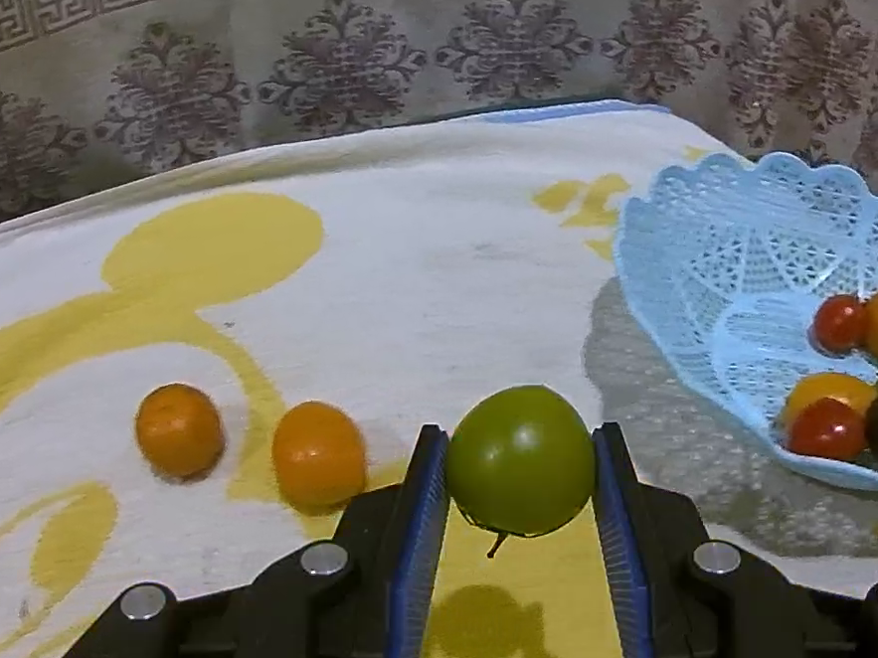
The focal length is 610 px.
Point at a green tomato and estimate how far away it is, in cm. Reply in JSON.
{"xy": [517, 471], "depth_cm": 10.8}
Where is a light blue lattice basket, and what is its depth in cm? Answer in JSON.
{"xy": [733, 251], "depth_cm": 31.6}
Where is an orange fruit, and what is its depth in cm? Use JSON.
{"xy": [175, 426], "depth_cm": 21.1}
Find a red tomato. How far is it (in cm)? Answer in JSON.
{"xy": [826, 426], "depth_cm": 19.1}
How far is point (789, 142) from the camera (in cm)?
61.5
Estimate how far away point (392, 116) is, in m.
0.53
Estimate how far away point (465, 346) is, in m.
0.28
